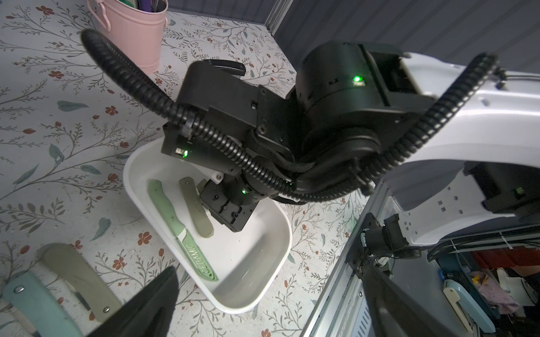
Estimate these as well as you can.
Compute the distance along the gripper's forward axis from the finger tips to the matte green sheathed knife at (176,222). (Unit: cm) Roughly is fine. Number only. 16
Determine how far the end effector tips are from the slim olive folding knife at (196,209). (Unit: cm) Roughly is fine. Number only. 25
how far is the matte green sheathed knife at (176,222) off the gripper centerline, left or right? (Unit: cm) Roughly is fine. Number only. Use signs: + is right. -14
